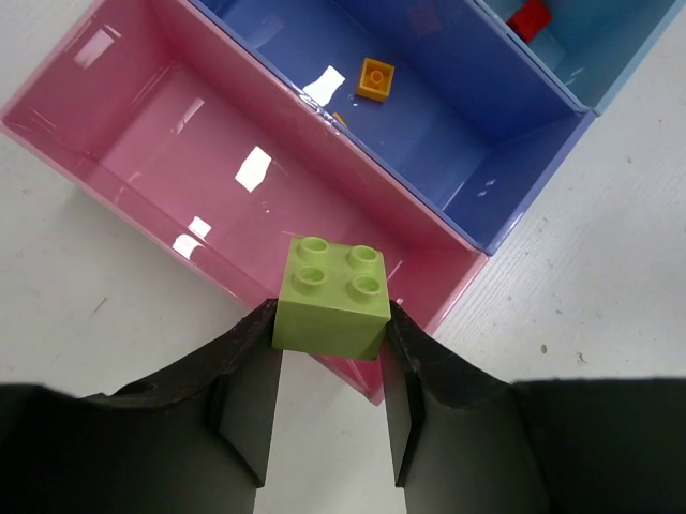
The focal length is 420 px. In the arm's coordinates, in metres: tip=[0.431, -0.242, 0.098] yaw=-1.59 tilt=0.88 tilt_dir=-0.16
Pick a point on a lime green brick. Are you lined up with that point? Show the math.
Lime green brick: pixel (330, 288)
Spot straight below the gripper: (329, 308)
Error right in the picture ~ -0.003 m
Error up in the picture ~ 0.009 m
Picture right, in the arm's axes = (cos(yaw), sin(yaw)) = (cos(-1.59), sin(-1.59)) = (-0.019, -1.000)
Picture up, in the arm's axes = (-sin(yaw), cos(yaw)) = (1.000, -0.019)
Move = error right * picture right + error up * picture up = -0.003 * (-0.019, -1.000) + 0.009 * (1.000, -0.019) = (0.009, 0.003) m
New position = tip + move = (0.431, -0.242) + (0.009, 0.003) = (0.440, -0.239) m
Distance to move = sqrt(0.009**2 + 0.003**2) = 0.009 m
Lined up (within 0.02 m)? 0.009 < 0.02, so yes
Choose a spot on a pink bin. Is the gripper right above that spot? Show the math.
Pink bin: pixel (139, 127)
Spot straight below the gripper: (329, 308)
Error right in the picture ~ -0.086 m
Error up in the picture ~ 0.083 m
Picture right, in the arm's axes = (cos(yaw), sin(yaw)) = (cos(-1.59), sin(-1.59)) = (-0.019, -1.000)
Picture up, in the arm's axes = (-sin(yaw), cos(yaw)) = (1.000, -0.019)
Move = error right * picture right + error up * picture up = -0.086 * (-0.019, -1.000) + 0.083 * (1.000, -0.019) = (0.085, 0.084) m
New position = tip + move = (0.431, -0.242) + (0.085, 0.084) = (0.516, -0.158) m
Distance to move = sqrt(0.085**2 + 0.084**2) = 0.120 m
Lined up (within 0.02 m)? 0.120 >= 0.02, so no
